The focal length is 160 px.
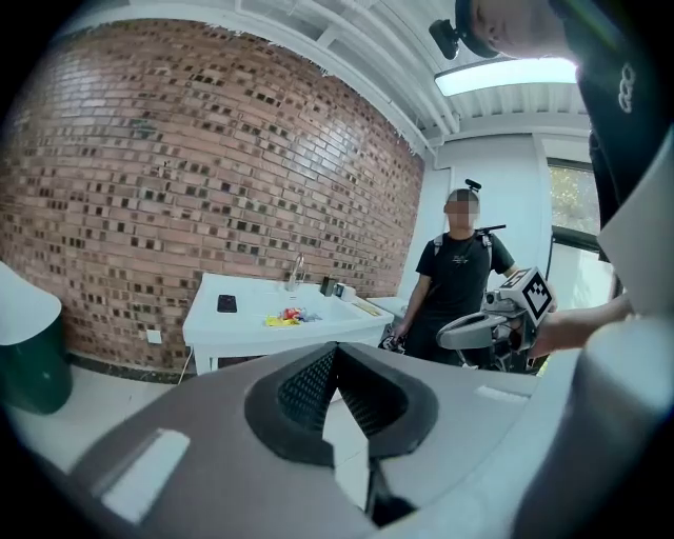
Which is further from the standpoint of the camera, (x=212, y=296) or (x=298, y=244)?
(x=298, y=244)

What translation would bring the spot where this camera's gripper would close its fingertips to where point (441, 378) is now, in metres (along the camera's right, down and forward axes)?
(0.033, -0.010, -0.062)

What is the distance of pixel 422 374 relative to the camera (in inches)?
2.11

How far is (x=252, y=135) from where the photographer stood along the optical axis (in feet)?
2.233

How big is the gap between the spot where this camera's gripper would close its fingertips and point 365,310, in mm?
947

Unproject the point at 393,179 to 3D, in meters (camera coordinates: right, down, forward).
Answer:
(0.553, -0.868, 1.411)

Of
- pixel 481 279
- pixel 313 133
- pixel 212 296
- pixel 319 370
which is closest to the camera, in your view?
pixel 319 370

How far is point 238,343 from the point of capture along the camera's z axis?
18.30 inches

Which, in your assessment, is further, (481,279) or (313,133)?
(313,133)

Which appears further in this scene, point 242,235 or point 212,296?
point 242,235

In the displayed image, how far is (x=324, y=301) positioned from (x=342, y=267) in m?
0.341

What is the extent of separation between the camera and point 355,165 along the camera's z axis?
1.125 metres

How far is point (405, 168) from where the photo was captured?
58.89 inches

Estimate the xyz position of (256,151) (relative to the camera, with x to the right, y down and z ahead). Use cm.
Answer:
(-45.8, -65.7, 72.3)

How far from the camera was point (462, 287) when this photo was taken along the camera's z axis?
0.725 metres

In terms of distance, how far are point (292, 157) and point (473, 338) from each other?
1.131m

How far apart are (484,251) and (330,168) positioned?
1098mm

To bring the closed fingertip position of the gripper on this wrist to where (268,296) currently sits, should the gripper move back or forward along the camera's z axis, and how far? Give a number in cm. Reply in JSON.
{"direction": "forward", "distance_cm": 74.3}

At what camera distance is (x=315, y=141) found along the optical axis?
89.8 centimetres

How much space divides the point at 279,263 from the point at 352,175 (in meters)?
0.857

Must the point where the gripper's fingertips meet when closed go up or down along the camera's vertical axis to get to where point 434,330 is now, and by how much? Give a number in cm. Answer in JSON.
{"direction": "down", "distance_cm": 29.6}

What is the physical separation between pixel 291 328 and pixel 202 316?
312 mm

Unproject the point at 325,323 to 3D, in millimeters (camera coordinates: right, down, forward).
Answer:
(-48, 239, 642)

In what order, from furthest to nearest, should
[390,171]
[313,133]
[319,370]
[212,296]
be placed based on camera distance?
[390,171], [313,133], [212,296], [319,370]

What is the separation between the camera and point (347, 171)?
43.08 inches

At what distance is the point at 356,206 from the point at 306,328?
1006mm

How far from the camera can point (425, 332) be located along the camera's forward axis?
79.9cm
